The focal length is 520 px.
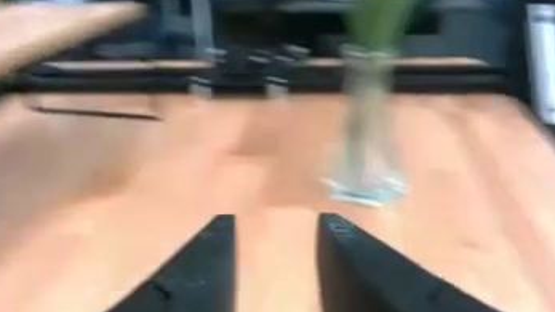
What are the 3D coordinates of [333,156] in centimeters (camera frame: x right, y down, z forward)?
(5.6, 0.0, 54.7)

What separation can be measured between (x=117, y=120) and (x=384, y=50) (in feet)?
1.258

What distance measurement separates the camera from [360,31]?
1.324 feet

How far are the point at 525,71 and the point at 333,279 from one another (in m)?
0.670

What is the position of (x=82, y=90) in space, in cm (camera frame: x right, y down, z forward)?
(-29.8, -10.0, 75.9)

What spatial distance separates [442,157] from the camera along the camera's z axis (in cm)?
53.9

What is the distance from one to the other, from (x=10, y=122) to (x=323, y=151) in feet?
1.383

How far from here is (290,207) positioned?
0.454 meters

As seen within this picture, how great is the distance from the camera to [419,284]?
0.076 metres

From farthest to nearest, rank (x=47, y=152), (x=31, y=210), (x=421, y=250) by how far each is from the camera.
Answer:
(x=47, y=152), (x=31, y=210), (x=421, y=250)

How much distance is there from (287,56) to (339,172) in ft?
1.011

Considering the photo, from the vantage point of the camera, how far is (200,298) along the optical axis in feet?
0.224

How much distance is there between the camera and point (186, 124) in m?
0.638

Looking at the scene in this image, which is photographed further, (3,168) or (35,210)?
(3,168)

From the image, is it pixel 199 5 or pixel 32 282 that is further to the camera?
pixel 199 5

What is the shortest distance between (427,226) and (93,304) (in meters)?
0.261

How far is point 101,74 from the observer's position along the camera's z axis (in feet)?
2.565

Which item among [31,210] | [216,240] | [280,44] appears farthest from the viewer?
[280,44]

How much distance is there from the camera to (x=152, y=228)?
1.396 feet

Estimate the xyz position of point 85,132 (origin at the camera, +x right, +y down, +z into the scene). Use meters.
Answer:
(-0.240, -0.030, 0.624)

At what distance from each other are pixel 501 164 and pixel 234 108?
0.326 meters

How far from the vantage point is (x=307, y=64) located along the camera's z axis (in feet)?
2.467

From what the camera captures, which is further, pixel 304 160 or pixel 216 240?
pixel 304 160
